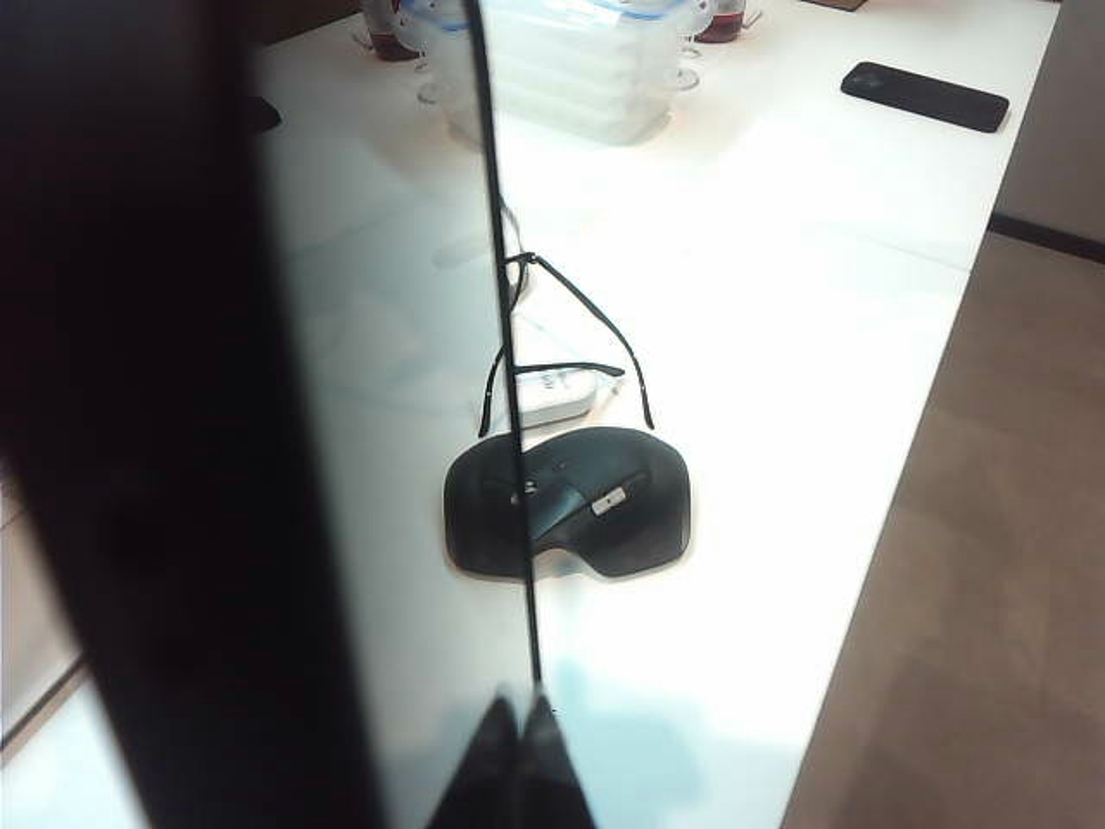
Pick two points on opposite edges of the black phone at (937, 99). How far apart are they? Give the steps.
True span ≈ 16.5 cm
Edge pixels: (847, 75), (1002, 117)
Apparent span = sqrt((1002 - 847)^2 + (117 - 75)^2) = 161 px
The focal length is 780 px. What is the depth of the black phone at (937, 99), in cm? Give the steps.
Depth = focal length * true span / apparent span = 780 * 16.5 / 161 = 79.9 cm
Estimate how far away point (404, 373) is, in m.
0.480
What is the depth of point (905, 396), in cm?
50.1
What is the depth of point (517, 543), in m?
0.371
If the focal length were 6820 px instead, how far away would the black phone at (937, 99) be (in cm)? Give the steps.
Depth = focal length * true span / apparent span = 6820 * 16.5 / 161 = 698.9 cm
